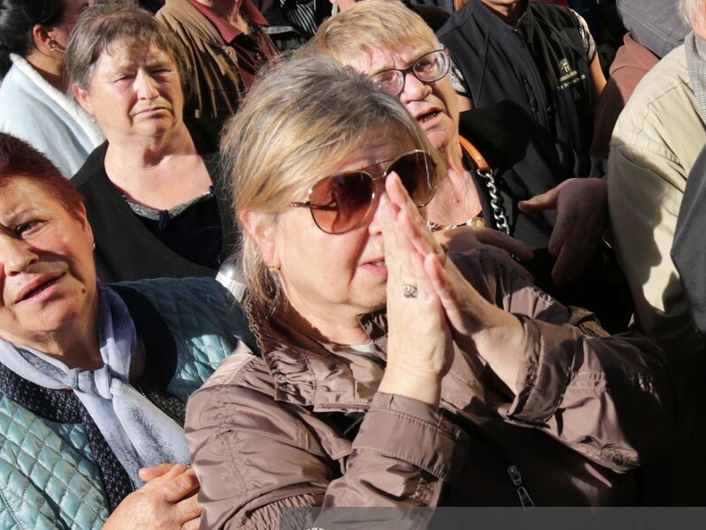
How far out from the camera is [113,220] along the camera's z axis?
10.7 feet

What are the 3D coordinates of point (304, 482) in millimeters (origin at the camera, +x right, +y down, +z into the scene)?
(-80, 360, 1677)

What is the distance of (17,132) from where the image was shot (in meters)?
3.86

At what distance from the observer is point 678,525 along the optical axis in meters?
2.05

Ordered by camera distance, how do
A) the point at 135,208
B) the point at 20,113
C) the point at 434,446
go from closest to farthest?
the point at 434,446 < the point at 135,208 < the point at 20,113

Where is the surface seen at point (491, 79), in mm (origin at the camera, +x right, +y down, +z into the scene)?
(507, -681, 3808)

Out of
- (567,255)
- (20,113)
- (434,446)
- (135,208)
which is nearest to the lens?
(434,446)

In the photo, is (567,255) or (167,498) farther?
(567,255)

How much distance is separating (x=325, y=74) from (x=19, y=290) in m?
0.82

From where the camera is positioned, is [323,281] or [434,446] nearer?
[434,446]

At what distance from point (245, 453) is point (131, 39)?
2.08 metres

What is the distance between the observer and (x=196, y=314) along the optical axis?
2504 mm

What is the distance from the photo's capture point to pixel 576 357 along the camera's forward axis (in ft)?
5.83

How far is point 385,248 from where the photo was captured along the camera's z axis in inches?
68.1

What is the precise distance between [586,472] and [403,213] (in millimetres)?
588

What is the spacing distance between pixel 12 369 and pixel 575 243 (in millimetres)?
1376

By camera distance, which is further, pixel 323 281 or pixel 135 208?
pixel 135 208

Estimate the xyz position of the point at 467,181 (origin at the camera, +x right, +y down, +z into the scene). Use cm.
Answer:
(33, -24, 295)

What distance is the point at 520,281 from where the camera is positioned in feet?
6.83

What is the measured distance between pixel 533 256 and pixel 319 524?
4.05ft

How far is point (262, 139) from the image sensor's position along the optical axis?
193 cm

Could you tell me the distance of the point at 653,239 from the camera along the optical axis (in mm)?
2434

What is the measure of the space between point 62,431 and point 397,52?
142 centimetres
